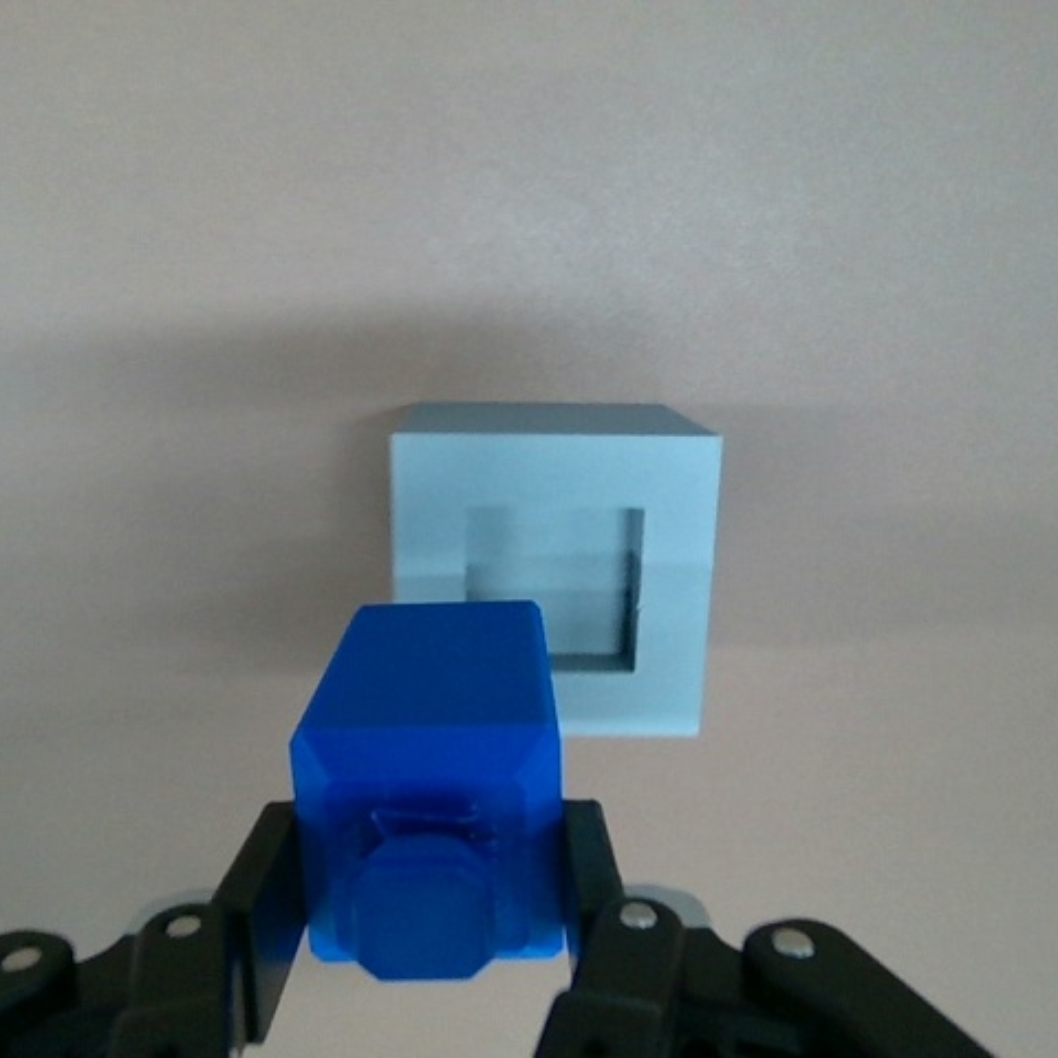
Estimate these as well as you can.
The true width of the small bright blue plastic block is 4.4 cm.
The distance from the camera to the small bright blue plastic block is 13.7 cm.
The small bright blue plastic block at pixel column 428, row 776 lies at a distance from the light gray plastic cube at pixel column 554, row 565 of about 11.8 cm.
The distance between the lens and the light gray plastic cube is 24.8 cm.
